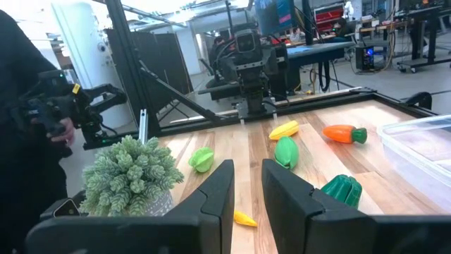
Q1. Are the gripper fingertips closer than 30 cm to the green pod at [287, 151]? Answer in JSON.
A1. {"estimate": false}

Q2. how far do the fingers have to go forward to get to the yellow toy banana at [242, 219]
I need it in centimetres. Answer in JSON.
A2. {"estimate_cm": 17.2}

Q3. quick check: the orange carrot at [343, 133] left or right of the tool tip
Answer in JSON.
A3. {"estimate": "right"}

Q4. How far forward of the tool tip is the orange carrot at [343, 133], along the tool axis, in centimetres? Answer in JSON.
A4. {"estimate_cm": 35.4}

